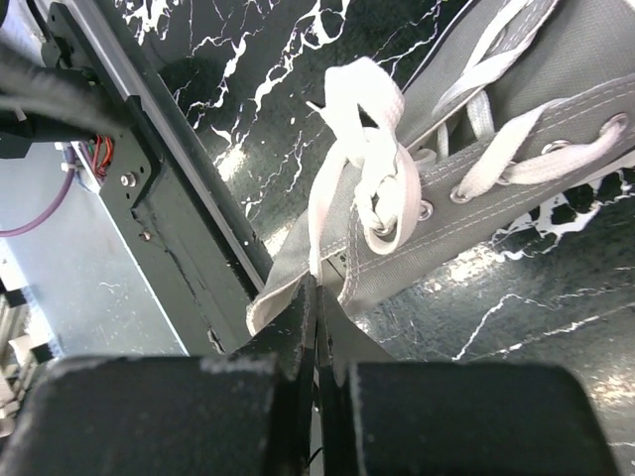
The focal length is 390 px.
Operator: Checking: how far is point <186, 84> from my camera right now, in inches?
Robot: 11.7 inches
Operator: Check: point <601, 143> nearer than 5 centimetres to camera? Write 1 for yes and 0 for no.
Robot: 0
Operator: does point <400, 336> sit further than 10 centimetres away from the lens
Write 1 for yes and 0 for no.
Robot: 1
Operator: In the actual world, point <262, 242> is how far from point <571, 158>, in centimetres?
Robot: 21.0 centimetres
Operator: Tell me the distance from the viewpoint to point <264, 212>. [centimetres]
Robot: 28.2 centimetres
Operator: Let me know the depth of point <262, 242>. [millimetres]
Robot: 291 millimetres
